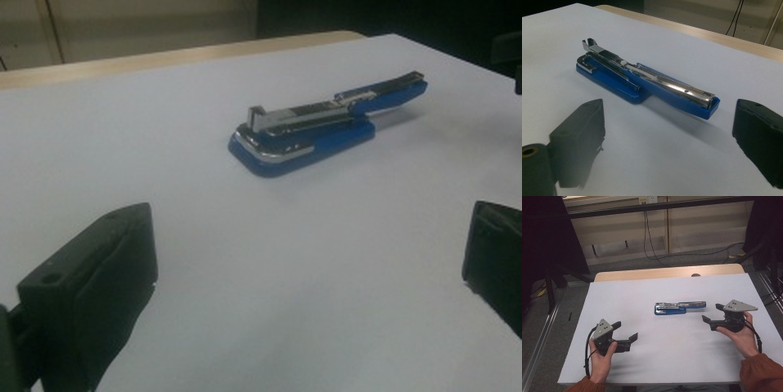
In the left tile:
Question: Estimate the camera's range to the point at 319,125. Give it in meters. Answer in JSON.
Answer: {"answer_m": 0.287}

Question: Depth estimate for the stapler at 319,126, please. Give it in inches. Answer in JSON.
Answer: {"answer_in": 11.3}

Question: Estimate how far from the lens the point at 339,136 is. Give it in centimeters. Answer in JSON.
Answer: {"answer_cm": 30.0}

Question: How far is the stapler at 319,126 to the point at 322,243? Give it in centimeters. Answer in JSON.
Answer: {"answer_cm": 11.1}

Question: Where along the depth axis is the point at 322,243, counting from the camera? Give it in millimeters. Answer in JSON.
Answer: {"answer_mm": 218}

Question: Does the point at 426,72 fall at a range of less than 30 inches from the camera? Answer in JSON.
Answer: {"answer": true}

